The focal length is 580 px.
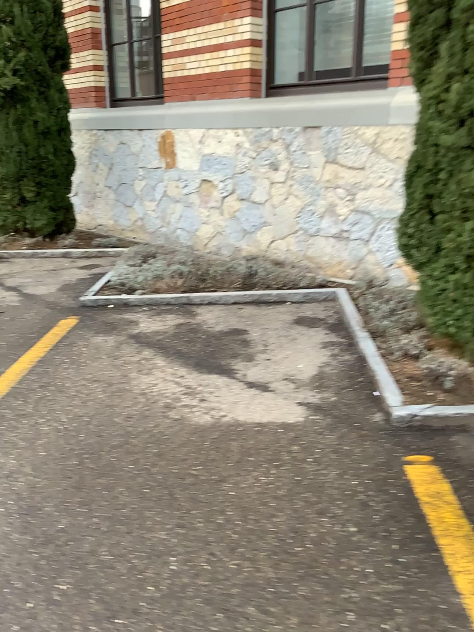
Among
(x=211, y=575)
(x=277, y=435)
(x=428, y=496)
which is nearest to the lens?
(x=211, y=575)

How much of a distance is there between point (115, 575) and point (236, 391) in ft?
4.97

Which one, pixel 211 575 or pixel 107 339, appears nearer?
pixel 211 575

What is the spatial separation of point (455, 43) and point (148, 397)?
239cm

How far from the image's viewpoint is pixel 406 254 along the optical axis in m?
3.28

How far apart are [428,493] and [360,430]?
0.57 meters

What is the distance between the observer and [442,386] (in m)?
3.06

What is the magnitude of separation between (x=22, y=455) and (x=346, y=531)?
155cm

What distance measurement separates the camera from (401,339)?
3.58m

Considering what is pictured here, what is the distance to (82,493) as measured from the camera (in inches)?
95.9

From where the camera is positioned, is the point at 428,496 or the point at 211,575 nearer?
the point at 211,575

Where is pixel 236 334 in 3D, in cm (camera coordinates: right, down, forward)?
(0, 14, 433)

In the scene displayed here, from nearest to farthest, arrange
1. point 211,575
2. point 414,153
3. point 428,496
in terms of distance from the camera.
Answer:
point 211,575
point 428,496
point 414,153

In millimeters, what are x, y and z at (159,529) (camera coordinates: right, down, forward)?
(-293, 809, 2205)

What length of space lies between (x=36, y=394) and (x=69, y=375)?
300 millimetres

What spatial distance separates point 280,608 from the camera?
5.98 feet

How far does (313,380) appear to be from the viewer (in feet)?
11.3

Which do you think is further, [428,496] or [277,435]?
[277,435]

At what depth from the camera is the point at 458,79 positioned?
2.75 m

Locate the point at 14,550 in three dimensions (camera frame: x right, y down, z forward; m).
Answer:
(-0.81, 0.86, 2.11)

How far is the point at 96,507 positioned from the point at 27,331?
2524mm

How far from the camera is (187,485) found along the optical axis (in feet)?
8.13

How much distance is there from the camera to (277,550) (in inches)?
81.5
